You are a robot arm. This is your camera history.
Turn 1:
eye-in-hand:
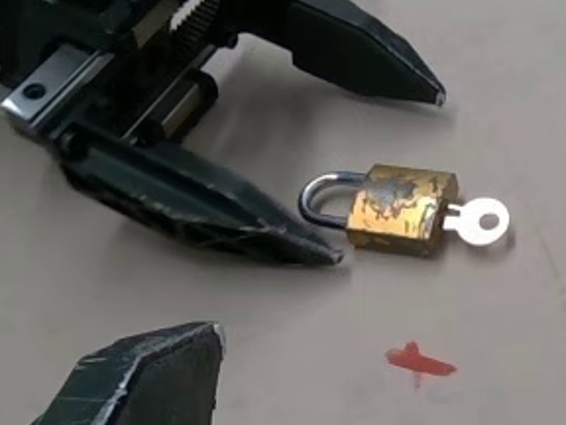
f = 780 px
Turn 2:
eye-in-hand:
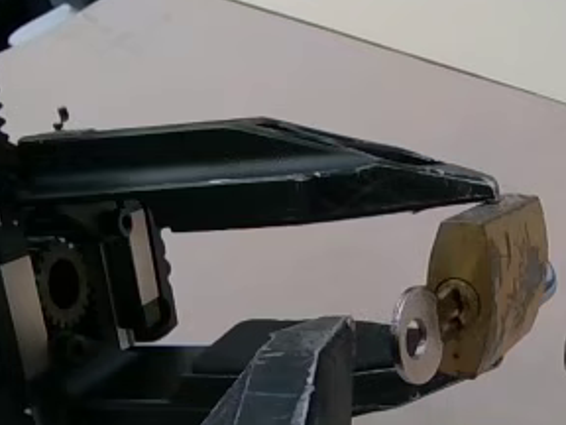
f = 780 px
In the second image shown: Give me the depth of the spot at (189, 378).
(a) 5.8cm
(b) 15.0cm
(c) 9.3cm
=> b
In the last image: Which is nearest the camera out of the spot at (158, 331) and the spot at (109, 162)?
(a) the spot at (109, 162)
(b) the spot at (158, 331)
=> a
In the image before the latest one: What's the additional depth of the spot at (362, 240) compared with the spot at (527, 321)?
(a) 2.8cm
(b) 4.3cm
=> a
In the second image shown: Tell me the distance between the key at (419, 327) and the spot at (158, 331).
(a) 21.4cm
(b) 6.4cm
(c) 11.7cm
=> b
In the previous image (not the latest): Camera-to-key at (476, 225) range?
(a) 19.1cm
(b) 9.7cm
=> a
